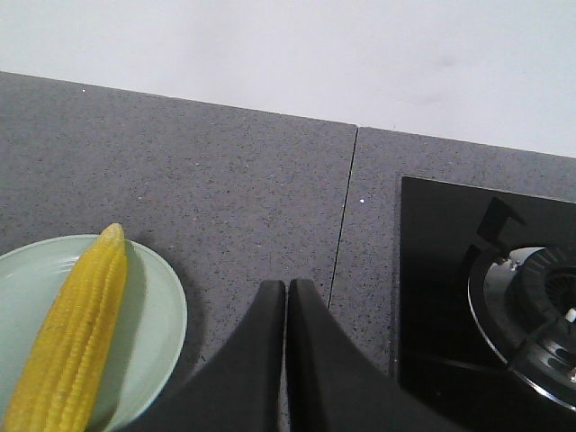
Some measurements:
If you measured from the camera, how much farther would point (x=243, y=66) be than point (x=212, y=266)? Give it in cm. Answer in a sentence. Answer: It's 17.6 cm farther away.
If you measured from the camera, how much farther would point (x=13, y=185) be than point (x=90, y=259)? Give it in cm. Answer in a sentence. Answer: It's 14.3 cm farther away.
If you measured from the camera, how much farther would point (x=489, y=136) be than the metal burner near (x=532, y=305)? Give it in cm. Answer in a sentence. Answer: It's 23.0 cm farther away.
If you measured from the camera, how much farther would point (x=498, y=277) be than point (x=538, y=400)? Give it in cm. Answer in a sentence. Answer: It's 7.2 cm farther away.
For the log: distance between point (x=90, y=259) and the metal burner near (x=532, y=305)? Give it in cm. Tell me briefly. Answer: Approximately 35.3 cm.
